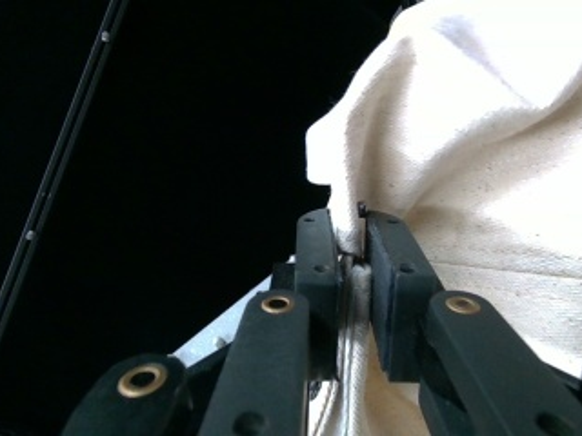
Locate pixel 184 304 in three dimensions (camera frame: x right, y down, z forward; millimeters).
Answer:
(-309, 253, 1177)

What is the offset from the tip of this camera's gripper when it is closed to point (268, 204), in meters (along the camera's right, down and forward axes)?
(-0.083, -0.049, 1.115)

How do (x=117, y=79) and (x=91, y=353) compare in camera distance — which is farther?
(x=91, y=353)

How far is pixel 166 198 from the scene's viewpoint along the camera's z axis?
1.10 metres

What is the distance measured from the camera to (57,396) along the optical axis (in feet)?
3.57

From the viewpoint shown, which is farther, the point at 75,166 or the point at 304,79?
the point at 304,79

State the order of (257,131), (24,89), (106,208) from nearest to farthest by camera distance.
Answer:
1. (24,89)
2. (106,208)
3. (257,131)

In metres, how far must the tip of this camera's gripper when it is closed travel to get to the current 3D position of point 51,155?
1.05

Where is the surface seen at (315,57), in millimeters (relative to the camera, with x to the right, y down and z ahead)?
(77, -493, 1205)

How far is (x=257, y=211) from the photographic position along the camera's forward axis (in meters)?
1.22

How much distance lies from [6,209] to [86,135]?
0.25 meters

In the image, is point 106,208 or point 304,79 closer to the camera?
point 106,208

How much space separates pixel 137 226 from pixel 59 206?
185 millimetres

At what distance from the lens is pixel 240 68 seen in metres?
1.12

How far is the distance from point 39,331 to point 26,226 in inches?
10.84

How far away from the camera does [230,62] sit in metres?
1.10

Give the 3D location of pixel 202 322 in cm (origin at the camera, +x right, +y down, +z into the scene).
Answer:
(-26.5, 31.7, 121.3)

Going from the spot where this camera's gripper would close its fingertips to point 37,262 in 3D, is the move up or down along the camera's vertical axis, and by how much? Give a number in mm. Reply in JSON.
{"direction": "down", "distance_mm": 103}

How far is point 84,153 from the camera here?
99.9 centimetres

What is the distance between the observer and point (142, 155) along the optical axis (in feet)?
3.45

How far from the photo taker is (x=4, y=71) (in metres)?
0.91

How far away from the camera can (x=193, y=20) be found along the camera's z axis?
1.04m

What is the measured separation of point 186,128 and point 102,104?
0.20 metres

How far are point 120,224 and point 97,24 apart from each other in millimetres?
488

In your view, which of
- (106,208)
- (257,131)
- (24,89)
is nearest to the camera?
(24,89)

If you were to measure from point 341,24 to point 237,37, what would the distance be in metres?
0.34
